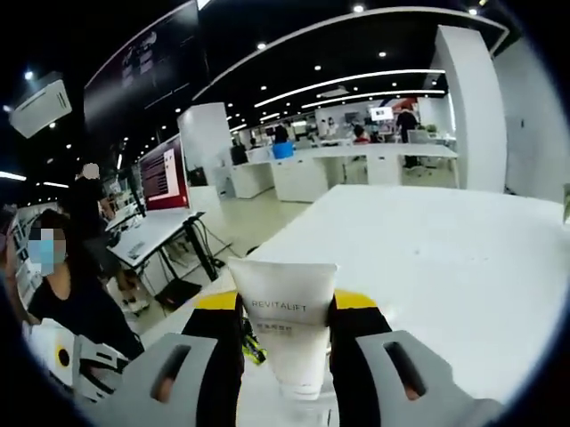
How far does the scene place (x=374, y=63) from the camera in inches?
122.40

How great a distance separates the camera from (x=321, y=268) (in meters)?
0.087

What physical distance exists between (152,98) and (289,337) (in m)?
0.617

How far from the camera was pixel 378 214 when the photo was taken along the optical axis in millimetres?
676

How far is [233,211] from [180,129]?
3.030 m

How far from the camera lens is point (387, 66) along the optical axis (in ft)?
10.139

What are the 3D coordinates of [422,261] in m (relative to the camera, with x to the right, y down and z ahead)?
(0.352, 0.133, 0.382)

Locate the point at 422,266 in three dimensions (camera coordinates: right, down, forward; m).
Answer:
(0.343, 0.141, 0.370)

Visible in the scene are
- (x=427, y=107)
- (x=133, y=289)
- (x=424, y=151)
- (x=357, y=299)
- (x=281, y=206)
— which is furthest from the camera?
(x=427, y=107)

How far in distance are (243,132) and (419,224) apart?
18.085 feet

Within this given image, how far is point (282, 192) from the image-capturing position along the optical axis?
10.797 ft

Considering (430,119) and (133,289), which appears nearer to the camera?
(133,289)

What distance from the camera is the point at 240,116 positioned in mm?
5164

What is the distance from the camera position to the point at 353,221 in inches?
26.40

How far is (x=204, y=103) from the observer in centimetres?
415.4

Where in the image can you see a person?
[67, 294]

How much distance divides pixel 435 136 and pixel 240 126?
5417 millimetres

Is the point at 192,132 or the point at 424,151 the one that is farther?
the point at 192,132
